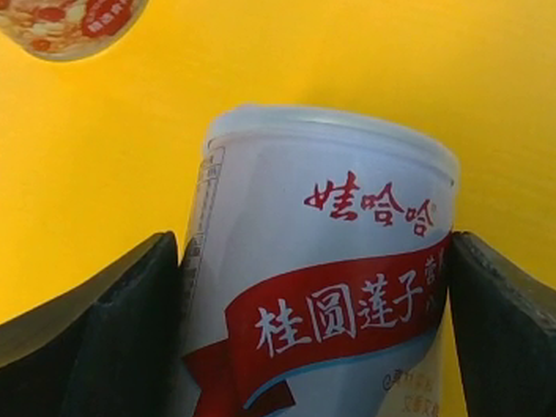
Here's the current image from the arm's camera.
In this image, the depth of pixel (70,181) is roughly 23 centimetres.
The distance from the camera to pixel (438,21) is 21 centimetres.
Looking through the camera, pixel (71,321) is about 9 centimetres away.
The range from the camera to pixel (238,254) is 12 centimetres.
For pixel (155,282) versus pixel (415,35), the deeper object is pixel (415,35).
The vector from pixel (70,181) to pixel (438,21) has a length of 14 centimetres.
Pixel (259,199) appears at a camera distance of 12 centimetres.
